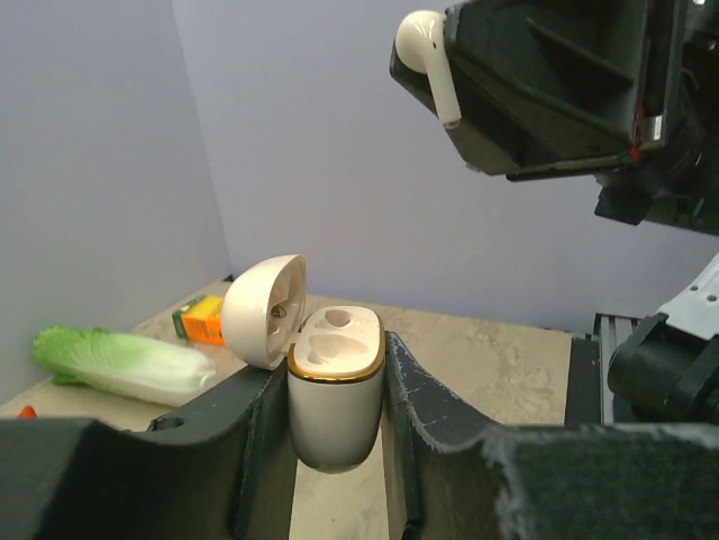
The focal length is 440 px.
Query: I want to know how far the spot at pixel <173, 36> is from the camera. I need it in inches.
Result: Roughly 30.8 in.
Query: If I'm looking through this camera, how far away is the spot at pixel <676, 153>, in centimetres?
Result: Roughly 22.0 cm.
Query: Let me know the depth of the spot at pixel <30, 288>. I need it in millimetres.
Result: Roughly 618 mm.
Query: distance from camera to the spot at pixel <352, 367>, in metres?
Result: Roughly 0.107 m.
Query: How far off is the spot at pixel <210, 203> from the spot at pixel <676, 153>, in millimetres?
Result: Roughly 841 mm.
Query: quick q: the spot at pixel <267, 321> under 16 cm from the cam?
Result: Yes.
